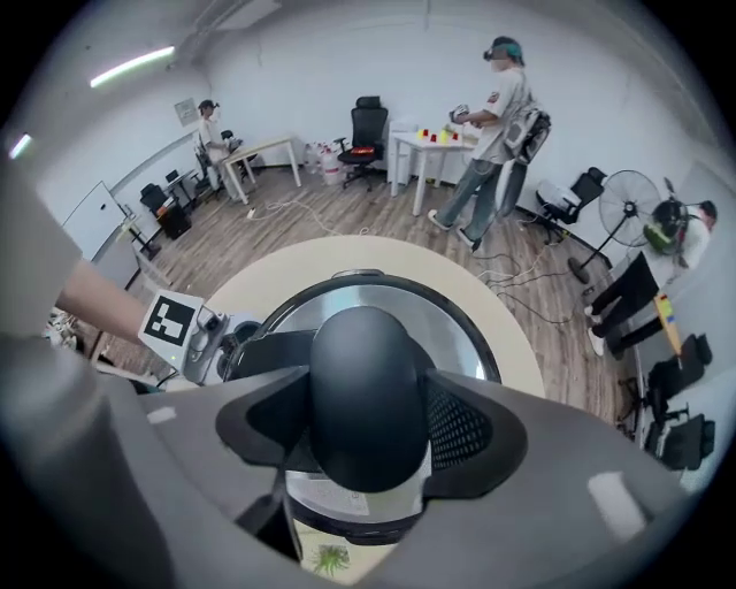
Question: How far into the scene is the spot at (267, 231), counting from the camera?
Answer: Looks like 190.8 centimeters.

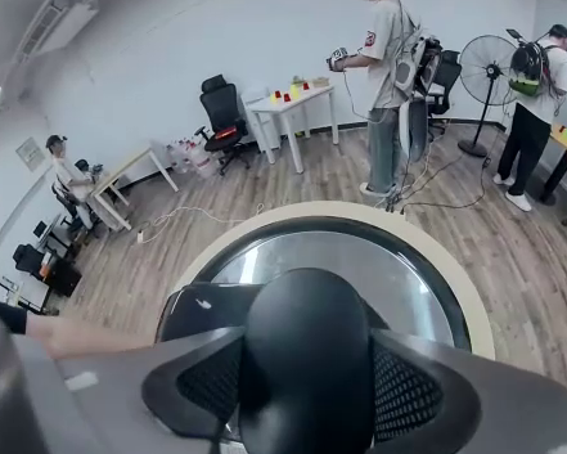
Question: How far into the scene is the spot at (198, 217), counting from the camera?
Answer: Looks like 228.6 centimeters.

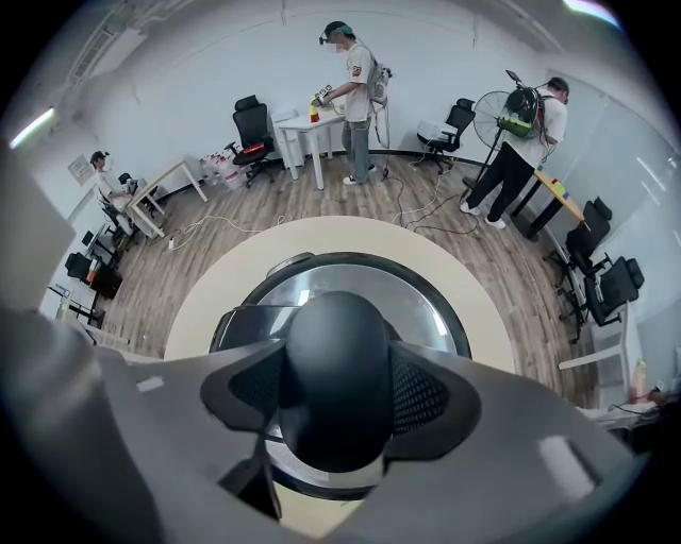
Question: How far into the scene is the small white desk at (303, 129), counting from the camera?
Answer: Looks like 124.8 centimeters.

